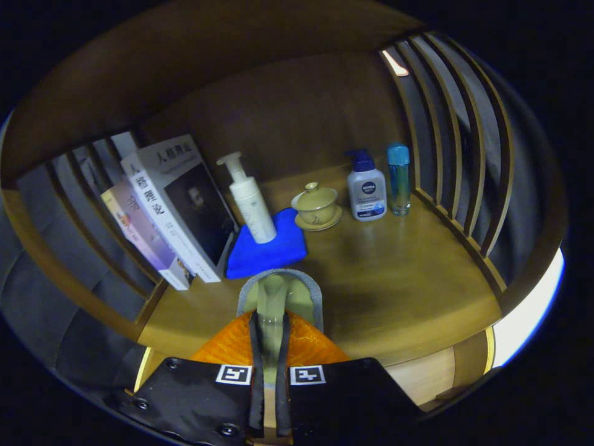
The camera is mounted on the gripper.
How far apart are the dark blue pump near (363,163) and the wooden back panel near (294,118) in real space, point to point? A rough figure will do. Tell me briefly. About 16 centimetres apart.
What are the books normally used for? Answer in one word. Reading
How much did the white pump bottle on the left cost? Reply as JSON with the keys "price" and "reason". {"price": null, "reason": "The photo doesn't show what the bottle cost."}
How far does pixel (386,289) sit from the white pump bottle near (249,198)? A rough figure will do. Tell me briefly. I get 25 centimetres.
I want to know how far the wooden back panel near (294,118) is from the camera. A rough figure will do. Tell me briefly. Estimated at 33 centimetres.
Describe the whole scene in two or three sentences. A wide, round camera view shows a wooden surface with slatted sides, holding books, a blue cloth, several bottles and a lidded cup. A gripper with orange parts and black-and-white markers reaches in from the bottom, with a pale green object at its tip.
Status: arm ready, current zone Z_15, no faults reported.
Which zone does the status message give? The current zone is Z_15.
